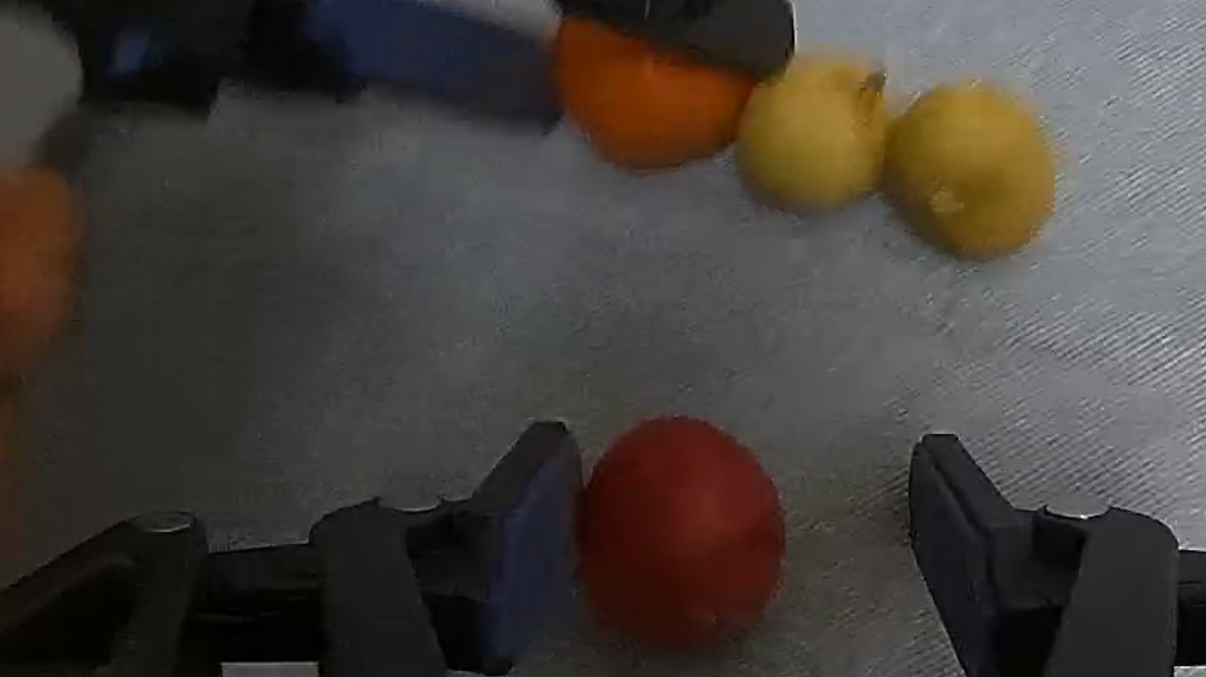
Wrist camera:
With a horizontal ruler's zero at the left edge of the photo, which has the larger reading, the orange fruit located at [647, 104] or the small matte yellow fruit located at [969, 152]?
the small matte yellow fruit
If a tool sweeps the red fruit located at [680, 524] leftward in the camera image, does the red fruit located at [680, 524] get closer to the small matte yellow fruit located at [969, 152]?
no
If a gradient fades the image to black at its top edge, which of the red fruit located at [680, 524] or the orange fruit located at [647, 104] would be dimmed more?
the orange fruit
